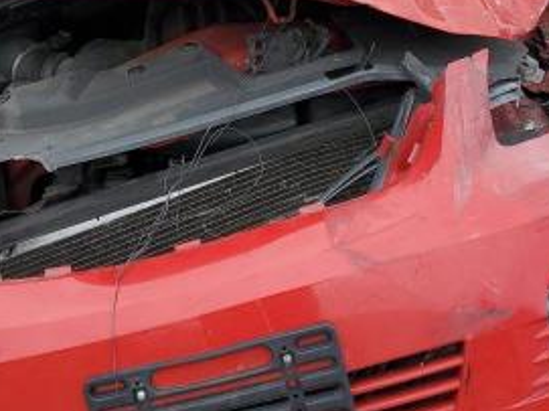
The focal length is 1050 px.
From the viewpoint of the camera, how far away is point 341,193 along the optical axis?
1874mm

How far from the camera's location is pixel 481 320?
64.0 inches

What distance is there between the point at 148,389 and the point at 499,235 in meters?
0.58

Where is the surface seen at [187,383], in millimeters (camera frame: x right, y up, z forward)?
(-133, -269, 1620)

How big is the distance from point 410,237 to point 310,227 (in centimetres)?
16

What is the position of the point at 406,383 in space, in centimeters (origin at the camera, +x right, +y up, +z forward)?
(21, -28, 167)

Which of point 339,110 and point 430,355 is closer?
point 430,355

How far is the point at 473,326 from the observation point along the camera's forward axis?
64.1 inches

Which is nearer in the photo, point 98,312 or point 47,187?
point 98,312

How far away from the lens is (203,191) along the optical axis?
195cm

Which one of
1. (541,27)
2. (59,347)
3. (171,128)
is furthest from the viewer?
(541,27)

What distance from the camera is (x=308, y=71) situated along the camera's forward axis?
1.99 metres

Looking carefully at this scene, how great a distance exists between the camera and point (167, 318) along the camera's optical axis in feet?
5.23

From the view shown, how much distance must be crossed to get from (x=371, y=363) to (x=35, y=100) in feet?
2.95

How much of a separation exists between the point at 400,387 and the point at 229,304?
12.1 inches

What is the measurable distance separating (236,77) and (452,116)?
1.65 ft

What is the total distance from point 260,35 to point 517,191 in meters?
0.72

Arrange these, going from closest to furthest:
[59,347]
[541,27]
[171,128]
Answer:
1. [59,347]
2. [171,128]
3. [541,27]

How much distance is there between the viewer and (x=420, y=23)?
1.85 m

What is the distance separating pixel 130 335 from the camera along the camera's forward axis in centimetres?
159

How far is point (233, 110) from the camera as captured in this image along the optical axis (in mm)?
1938

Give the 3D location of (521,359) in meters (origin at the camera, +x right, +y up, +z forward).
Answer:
(0.39, -0.24, 1.67)

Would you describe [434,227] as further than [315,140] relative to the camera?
No
